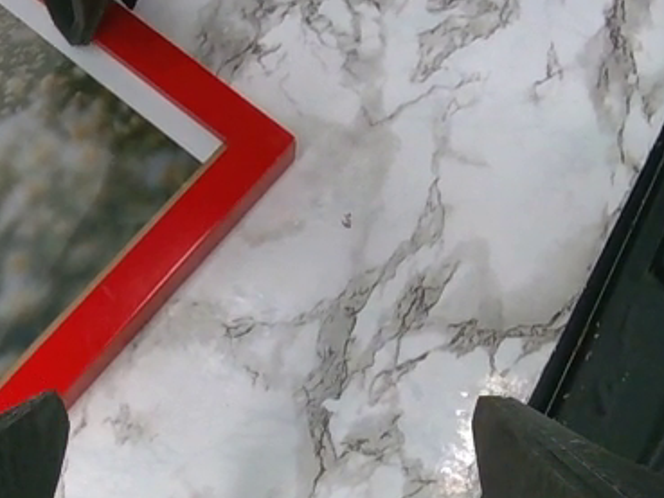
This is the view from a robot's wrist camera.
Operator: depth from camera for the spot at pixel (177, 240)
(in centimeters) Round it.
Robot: 30
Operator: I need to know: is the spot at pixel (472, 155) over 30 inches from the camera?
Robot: No.
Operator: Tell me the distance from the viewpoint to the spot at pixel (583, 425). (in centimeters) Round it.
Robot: 30
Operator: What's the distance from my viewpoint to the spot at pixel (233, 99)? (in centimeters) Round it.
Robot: 32
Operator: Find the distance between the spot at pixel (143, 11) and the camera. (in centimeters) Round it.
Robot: 35
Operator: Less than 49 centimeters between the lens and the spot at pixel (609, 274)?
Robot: Yes.
